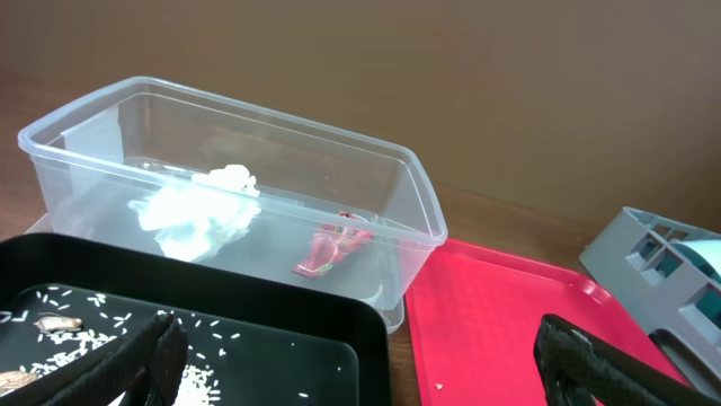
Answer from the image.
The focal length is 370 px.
Relative to the gripper, how far over to the left or right is the red wrapper at (339, 240)?
1.6 cm to the left
What is the depth gap between the gripper fingertips and the red wrapper at (339, 240), along the approach direction only?
(A) 29.6 cm
(B) 16.9 cm
B
Relative to the gripper, is the tray at (481, 294) on the left?
(A) Yes
(B) No
B
